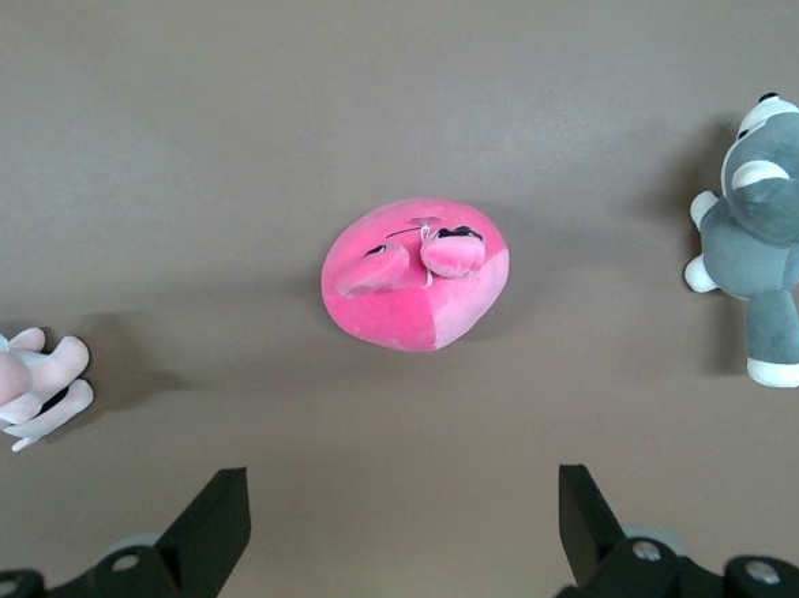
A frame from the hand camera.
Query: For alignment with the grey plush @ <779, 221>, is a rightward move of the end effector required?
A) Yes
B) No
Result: A) Yes
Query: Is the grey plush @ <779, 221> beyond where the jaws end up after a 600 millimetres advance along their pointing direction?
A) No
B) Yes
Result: A) No
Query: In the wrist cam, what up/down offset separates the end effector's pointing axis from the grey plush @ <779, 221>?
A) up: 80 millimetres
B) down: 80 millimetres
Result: A) up: 80 millimetres
